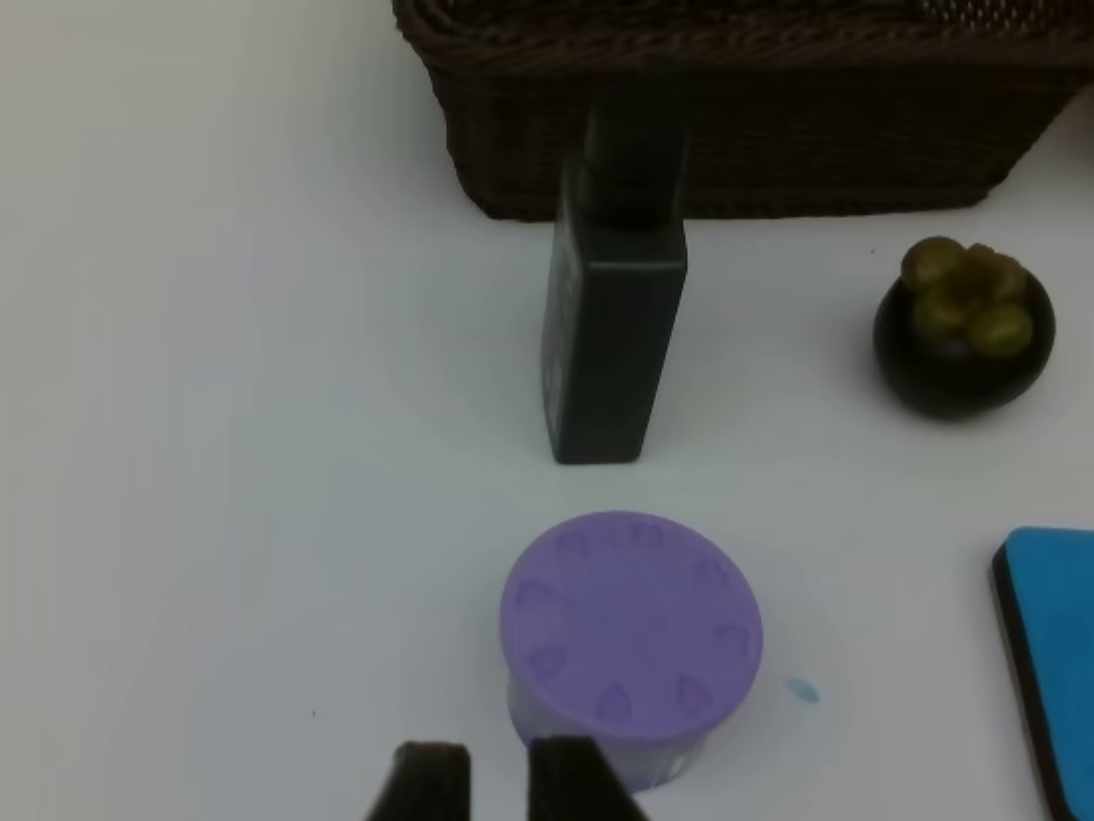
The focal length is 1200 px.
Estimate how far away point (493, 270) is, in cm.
51.0
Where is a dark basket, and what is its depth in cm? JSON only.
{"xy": [835, 108], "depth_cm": 46.6}
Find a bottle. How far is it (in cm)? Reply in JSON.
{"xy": [618, 277], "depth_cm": 36.9}
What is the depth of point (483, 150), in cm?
48.2
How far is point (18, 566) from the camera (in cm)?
41.7
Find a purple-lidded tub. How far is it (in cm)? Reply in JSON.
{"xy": [630, 626], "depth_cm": 35.0}
